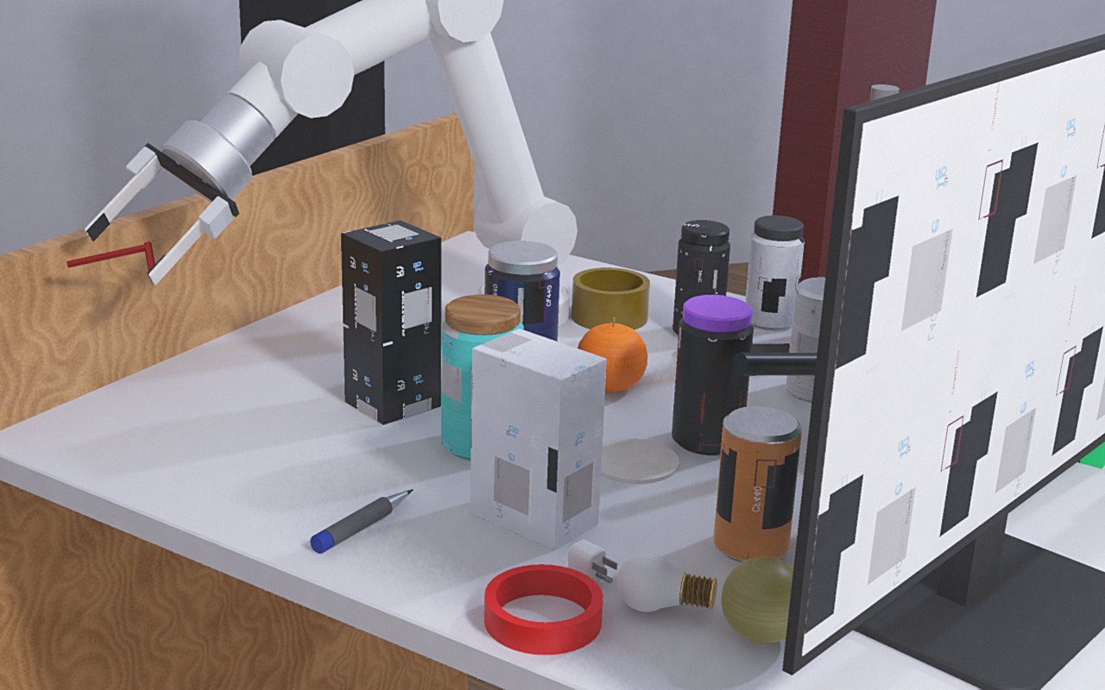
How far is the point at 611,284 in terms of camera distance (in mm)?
1806

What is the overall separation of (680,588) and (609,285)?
0.69 m

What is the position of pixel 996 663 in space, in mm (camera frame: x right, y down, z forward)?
(337, 242, 1119)

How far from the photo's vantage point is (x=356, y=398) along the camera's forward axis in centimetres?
151.5

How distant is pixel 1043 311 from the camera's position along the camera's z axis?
1111 mm

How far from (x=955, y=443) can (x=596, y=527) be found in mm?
368

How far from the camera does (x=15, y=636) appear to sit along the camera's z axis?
5.017ft

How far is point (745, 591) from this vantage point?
3.682 ft

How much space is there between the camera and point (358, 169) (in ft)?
6.01

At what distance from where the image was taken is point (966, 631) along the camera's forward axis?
115.8 cm

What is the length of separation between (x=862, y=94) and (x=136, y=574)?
153.7 centimetres

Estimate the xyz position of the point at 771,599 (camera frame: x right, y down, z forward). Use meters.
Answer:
(0.165, 0.192, 1.115)

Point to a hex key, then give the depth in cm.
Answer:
(117, 254), 141.8 cm

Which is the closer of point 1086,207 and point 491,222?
point 1086,207

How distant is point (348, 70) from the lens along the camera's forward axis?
58.81 inches

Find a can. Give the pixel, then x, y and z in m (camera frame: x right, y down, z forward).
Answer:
(756,483), at (0.170, 0.115, 1.228)

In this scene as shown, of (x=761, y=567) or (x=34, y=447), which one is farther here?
(x=34, y=447)

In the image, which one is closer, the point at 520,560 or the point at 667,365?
the point at 520,560

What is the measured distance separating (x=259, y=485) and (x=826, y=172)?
4.769ft
